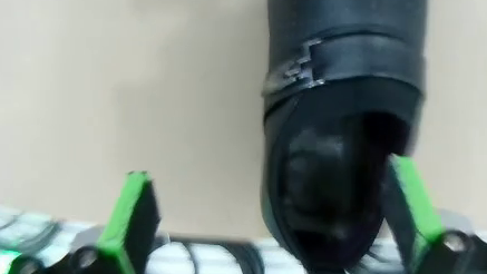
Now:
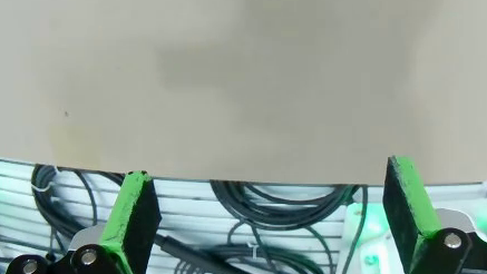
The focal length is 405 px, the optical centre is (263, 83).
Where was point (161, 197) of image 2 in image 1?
[271, 267]
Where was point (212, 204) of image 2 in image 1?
hidden
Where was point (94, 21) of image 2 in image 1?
hidden
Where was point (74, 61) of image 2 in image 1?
hidden
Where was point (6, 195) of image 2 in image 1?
hidden
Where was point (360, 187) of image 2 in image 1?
hidden
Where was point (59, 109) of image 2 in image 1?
hidden
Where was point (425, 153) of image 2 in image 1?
out of view
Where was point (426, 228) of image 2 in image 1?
on the gripper
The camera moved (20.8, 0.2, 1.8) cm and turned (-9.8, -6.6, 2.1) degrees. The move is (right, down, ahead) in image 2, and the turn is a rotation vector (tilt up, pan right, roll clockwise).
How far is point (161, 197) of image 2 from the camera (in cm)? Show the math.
Same point in image 1: (271, 267)
Lens distortion: too large to triangulate
Depth ~ 49.8 cm
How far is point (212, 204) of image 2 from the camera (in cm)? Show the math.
Same point in image 1: hidden, so can't triangulate
Depth ~ 49.5 cm
